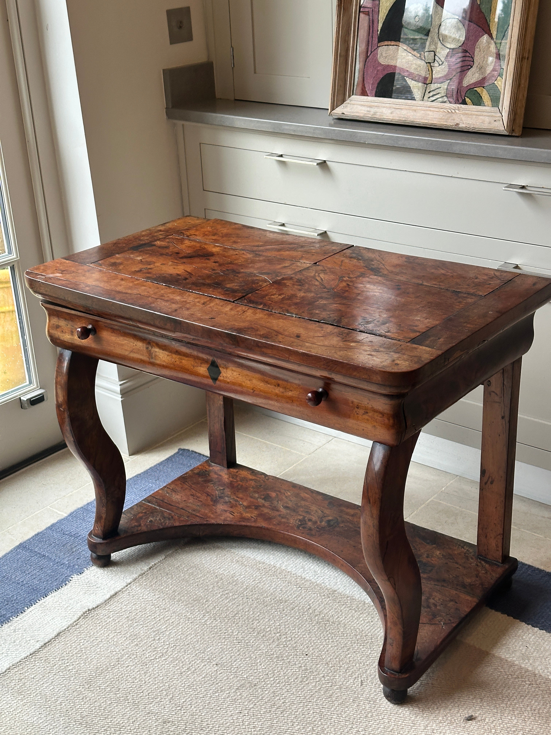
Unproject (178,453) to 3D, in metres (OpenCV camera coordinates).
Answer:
(-0.33, 0.30, 2.69)

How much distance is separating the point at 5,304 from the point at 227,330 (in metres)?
1.31

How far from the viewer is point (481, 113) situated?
2.15m

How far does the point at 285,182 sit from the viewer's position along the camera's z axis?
2.49m

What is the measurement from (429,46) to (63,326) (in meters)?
1.30

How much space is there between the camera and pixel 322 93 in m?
2.57

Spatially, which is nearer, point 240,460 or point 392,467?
point 392,467

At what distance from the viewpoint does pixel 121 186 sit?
8.24 feet

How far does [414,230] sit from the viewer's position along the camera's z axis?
2262mm

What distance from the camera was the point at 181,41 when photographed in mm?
2627

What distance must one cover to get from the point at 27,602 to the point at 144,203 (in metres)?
1.32

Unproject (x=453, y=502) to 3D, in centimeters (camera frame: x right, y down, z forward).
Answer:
(54, 41, 237)

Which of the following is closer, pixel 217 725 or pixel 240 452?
pixel 217 725

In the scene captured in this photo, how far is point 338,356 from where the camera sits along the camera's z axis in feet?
4.39

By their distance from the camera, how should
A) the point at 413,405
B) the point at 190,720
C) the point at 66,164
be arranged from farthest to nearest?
the point at 66,164
the point at 190,720
the point at 413,405

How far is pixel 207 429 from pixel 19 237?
0.92 meters

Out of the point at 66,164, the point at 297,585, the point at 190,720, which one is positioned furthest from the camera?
the point at 66,164

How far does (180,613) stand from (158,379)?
99 cm

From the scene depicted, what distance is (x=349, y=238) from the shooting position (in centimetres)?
242

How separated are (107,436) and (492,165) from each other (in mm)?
1234

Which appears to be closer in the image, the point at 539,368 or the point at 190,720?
the point at 190,720

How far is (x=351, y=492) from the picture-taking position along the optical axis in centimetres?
243

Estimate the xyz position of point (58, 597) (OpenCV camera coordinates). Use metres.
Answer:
(-0.56, 0.59, 2.02)
